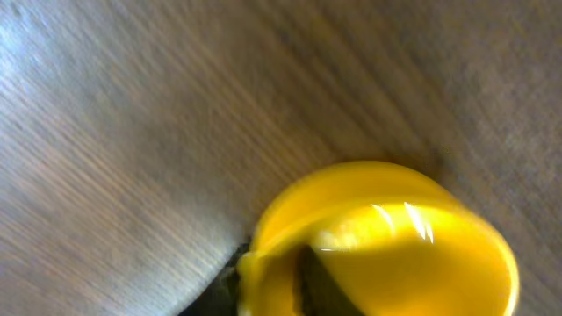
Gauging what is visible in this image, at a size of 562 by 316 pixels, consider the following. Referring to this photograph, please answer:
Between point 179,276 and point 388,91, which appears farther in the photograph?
point 179,276

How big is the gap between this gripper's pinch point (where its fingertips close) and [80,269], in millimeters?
72

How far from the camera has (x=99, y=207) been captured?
93mm

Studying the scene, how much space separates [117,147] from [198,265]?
0.049 metres

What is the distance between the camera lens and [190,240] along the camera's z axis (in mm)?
98

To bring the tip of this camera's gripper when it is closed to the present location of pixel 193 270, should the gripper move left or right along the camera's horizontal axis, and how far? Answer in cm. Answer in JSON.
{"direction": "left", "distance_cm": 3.1}

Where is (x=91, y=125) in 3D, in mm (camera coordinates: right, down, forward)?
(-56, -10, 84)

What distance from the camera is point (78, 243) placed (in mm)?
98

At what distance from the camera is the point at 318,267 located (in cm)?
7.7

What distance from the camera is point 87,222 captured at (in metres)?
0.095

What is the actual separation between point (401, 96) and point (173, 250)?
0.090 meters

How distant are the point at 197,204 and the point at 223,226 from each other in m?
0.012

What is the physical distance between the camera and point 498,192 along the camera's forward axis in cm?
9.3

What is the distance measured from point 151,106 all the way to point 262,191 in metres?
0.042

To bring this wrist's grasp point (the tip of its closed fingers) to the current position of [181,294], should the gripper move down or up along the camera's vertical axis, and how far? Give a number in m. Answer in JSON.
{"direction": "down", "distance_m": 0.017}

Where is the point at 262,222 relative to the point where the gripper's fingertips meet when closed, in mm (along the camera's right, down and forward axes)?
(-6, -12, 0)

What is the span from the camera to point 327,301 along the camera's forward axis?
0.063m

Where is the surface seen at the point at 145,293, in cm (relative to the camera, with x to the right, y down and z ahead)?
(-5.1, 5.1, 10.6)

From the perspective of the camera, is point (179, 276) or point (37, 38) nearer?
point (37, 38)

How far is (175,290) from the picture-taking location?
106 millimetres

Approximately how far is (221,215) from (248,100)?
3.9cm

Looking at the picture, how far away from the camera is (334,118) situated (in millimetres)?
84

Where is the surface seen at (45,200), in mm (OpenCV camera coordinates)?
(-77, 14, 92)

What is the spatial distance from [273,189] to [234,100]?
0.030 meters
